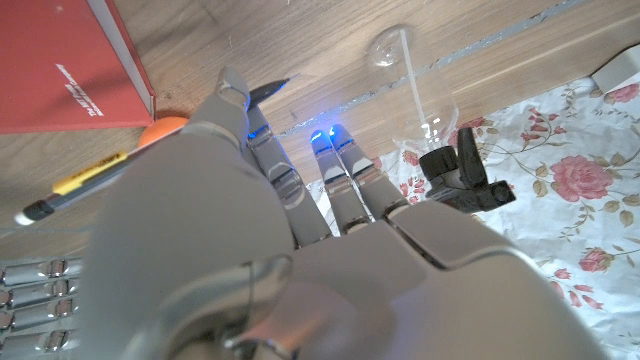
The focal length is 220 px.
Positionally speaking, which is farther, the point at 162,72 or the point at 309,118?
the point at 309,118

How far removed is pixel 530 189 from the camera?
1.372ft

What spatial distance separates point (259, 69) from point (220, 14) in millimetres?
59

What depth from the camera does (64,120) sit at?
172mm

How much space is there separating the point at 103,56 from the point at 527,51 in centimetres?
48.3

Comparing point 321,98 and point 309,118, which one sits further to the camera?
point 309,118

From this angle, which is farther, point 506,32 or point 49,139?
point 506,32

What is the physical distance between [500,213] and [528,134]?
0.16 metres

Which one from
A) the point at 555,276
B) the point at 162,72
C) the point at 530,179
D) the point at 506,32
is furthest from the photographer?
the point at 530,179

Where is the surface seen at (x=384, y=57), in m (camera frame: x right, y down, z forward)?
(0.077, -0.131, 0.250)

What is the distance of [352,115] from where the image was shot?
0.35 meters

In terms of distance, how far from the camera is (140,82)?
0.18m

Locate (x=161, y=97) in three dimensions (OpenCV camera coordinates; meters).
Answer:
(-0.155, -0.081, 0.226)

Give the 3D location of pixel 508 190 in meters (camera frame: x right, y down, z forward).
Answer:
(0.127, 0.003, 0.146)

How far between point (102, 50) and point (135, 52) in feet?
0.15

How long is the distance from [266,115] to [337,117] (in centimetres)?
11.1

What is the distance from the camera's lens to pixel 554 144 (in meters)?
0.43

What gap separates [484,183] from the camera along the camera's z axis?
163 mm

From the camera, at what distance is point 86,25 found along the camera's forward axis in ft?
0.40

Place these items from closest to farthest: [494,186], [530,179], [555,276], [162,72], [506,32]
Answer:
[494,186] → [162,72] → [506,32] → [555,276] → [530,179]

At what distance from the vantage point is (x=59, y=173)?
0.29 metres

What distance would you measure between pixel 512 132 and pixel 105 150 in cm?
69.4

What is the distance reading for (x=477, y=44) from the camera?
0.28 meters
